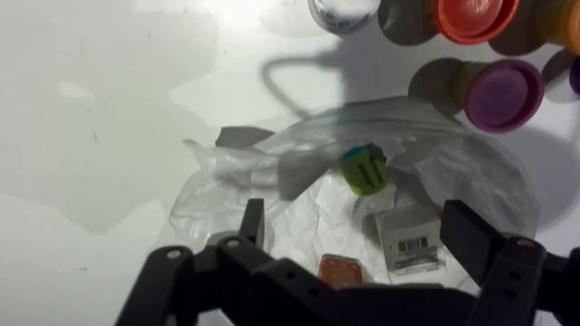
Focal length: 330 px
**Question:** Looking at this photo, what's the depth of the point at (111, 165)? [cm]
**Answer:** 34.0 cm

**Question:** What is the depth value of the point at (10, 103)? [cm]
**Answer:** 31.9 cm

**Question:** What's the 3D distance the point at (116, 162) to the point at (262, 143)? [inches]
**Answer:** 7.0 in

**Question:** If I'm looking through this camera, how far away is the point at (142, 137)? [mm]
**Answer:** 324 mm

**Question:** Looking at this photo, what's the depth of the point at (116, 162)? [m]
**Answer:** 0.338 m

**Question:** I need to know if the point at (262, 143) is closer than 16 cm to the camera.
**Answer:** nope

